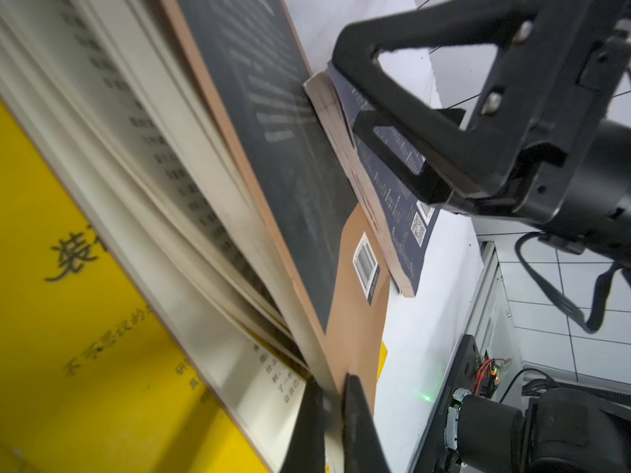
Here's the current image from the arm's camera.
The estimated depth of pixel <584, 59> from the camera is 3.1 in.
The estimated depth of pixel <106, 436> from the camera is 2.9 in.
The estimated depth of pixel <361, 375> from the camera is 4.0 in.
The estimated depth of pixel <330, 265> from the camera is 4.2 in.
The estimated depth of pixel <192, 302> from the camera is 3.7 in.
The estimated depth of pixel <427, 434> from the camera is 10.3 in.
